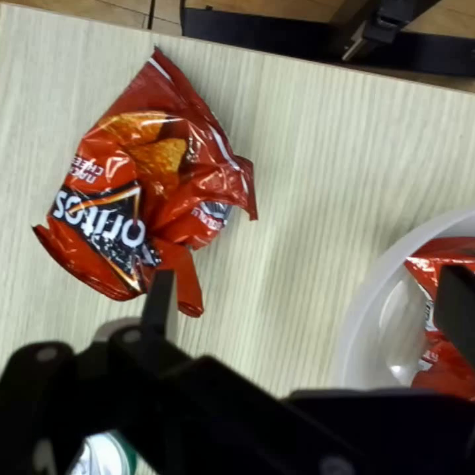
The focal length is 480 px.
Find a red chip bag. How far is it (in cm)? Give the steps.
Position in the image: (157, 182)
Endpoints: (103, 293), (208, 108)
Span in the image = √((208 − 103)² + (293 − 108)²) = 213 px
Physical span ≈ 12.1 cm
Depth = focal length × physical span ÷ span in the image = 480 × 12.1 ÷ 213 = 27.3 cm
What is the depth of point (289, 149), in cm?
31.2
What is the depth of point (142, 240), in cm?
26.3
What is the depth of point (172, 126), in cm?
26.7
